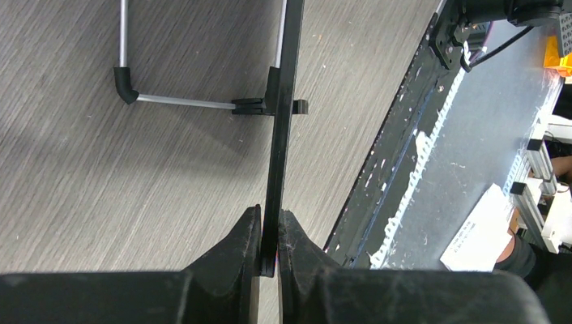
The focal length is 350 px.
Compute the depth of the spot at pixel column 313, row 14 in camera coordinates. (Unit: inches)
14.1 inches
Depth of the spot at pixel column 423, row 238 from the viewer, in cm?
58.3 centimeters
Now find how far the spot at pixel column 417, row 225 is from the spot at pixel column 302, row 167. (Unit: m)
0.280 meters
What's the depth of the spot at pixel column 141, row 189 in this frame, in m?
0.271 meters
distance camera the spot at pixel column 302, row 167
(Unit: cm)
38.2 centimeters
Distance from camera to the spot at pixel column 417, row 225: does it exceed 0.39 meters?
yes
